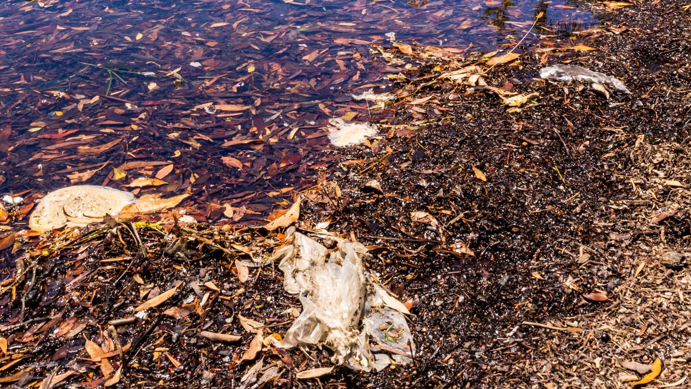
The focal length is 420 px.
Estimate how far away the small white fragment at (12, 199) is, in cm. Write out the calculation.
Endpoints: (1, 198), (23, 201)
Real size: about 19.2 cm
Size in pixels = sqrt((23 - 1)^2 + (201 - 198)^2) = 22 px
Depth = focal length * real size / size in pixels = 420 * 19.2 / 22 = 366.5 cm
